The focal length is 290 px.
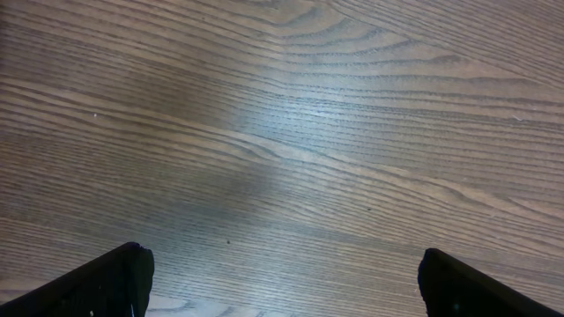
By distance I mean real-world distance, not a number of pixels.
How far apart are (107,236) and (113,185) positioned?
0.150 feet

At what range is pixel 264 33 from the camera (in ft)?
0.801

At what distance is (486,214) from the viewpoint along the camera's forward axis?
0.298 metres

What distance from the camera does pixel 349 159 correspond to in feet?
0.882

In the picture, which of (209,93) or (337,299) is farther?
(337,299)

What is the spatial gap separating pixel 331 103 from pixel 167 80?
14.3cm

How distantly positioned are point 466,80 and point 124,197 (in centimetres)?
33.5

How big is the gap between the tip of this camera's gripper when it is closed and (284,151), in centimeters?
16.9

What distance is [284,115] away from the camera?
0.837 ft

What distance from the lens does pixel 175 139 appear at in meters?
0.244

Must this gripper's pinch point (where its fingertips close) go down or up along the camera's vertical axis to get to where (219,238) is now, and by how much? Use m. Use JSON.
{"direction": "down", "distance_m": 0.038}

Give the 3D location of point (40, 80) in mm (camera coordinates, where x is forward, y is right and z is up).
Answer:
(224, -192, 63)

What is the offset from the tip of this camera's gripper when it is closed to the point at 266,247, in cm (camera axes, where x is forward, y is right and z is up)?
(17.3, -1.4, -4.9)

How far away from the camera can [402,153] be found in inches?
10.86

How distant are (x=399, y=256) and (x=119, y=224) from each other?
26.7 centimetres

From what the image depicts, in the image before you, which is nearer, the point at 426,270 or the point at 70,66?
the point at 426,270

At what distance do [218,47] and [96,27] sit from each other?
0.096m

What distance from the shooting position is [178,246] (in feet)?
0.840

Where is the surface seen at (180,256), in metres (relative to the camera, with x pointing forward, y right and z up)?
(0.257, -0.093, -0.088)

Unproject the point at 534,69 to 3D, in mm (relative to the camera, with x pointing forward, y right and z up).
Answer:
(286, 254, 91)

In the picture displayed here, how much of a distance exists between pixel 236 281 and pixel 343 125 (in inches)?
6.94

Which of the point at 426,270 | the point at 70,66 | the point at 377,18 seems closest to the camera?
the point at 426,270

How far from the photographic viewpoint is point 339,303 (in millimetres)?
286

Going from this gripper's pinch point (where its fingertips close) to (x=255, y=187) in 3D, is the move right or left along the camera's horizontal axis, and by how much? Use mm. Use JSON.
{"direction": "left", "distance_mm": 24}

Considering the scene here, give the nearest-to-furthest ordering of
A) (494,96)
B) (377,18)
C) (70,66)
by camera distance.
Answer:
(70,66), (377,18), (494,96)

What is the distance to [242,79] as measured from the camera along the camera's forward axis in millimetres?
246

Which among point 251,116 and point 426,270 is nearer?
point 426,270
